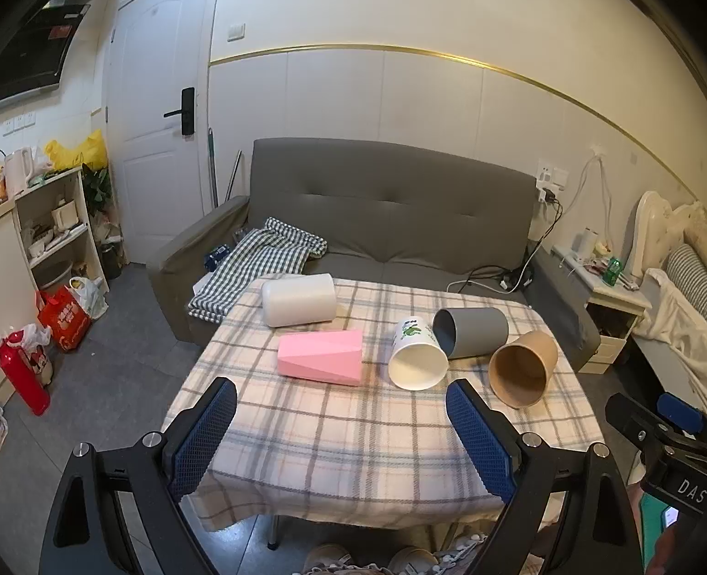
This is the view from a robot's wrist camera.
- Let me know the depth of the brown paper cup at (524, 369). I need it in cm.
- ~36.1 cm.
- Range to the checked cloth at (258, 260) (cm)?
- ~89.4 cm.
- Is the grey cup at (470, 325) more remote from the camera than the plaid-covered table at (351, 444)? Yes or no?
- Yes.
- How far into the scene is the white cylinder cup at (300, 299), counting from the camera (cm)?
- ~38.7 cm.
- Which is nearer to the camera, would you say: the grey sofa at (388, 210) or the pink faceted cup at (320, 357)?
- The pink faceted cup.
- What's the depth to point (291, 390) (cm)?
- ~31.6 cm.
- Point (541, 339) or point (494, 119), farther from camera?
- Point (494, 119).
